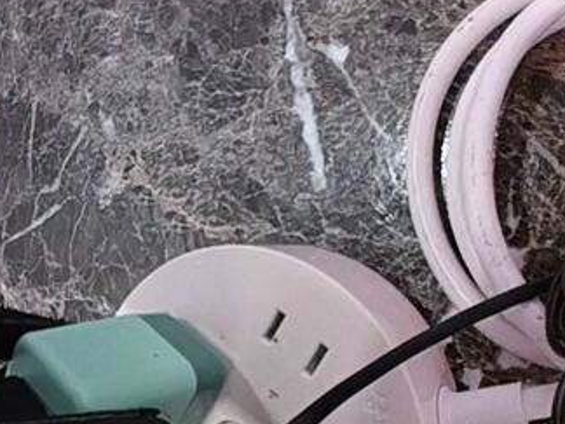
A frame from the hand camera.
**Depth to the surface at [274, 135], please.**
About 182 mm.

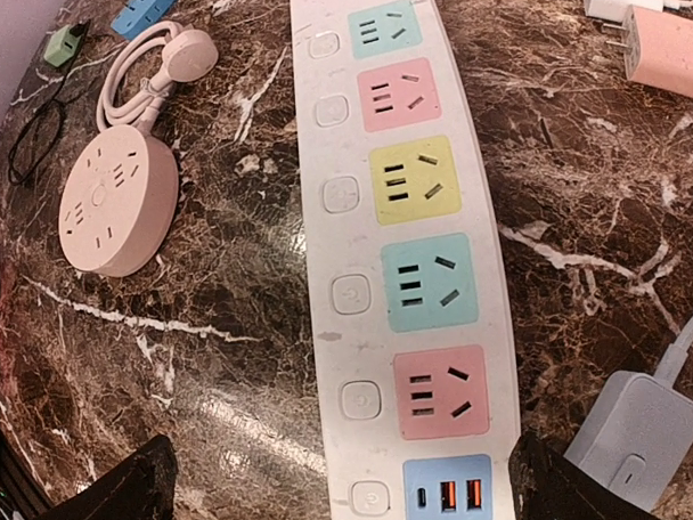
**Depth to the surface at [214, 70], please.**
About 240 mm.

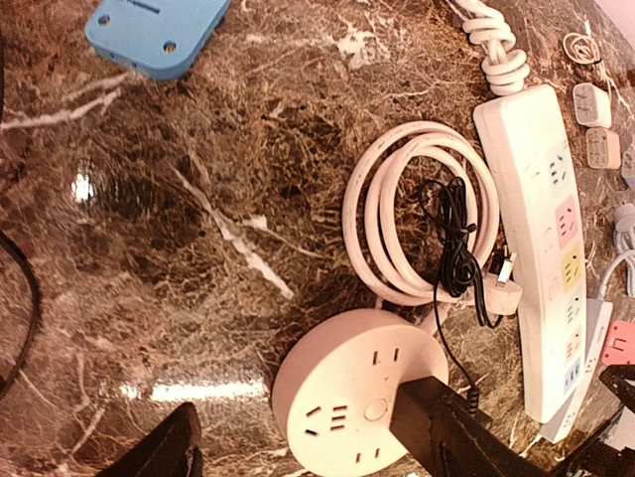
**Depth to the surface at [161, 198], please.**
About 145 mm.

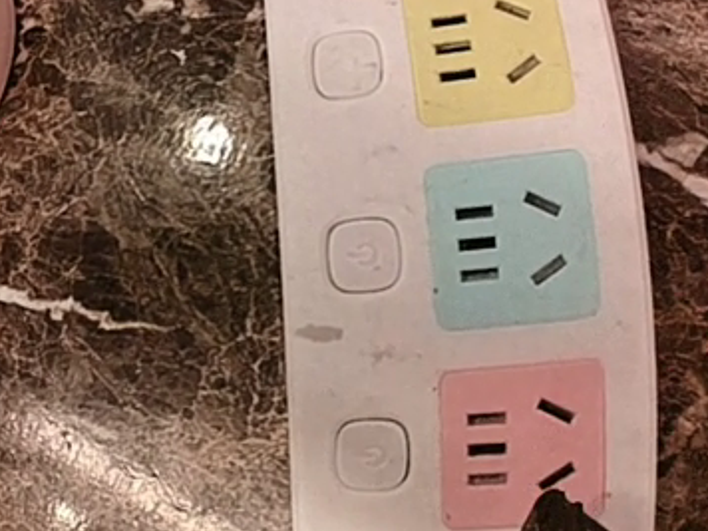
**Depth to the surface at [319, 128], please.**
About 145 mm.

